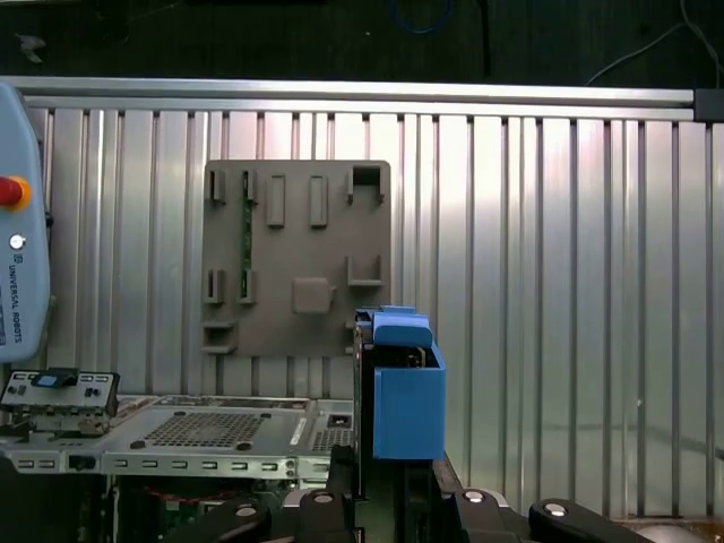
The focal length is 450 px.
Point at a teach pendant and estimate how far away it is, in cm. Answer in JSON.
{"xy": [22, 225], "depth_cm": 45.7}
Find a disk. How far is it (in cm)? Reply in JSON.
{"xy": [402, 390], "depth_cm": 12.0}
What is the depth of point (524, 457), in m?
0.50
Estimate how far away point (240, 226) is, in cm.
49.3
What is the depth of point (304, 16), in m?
1.33
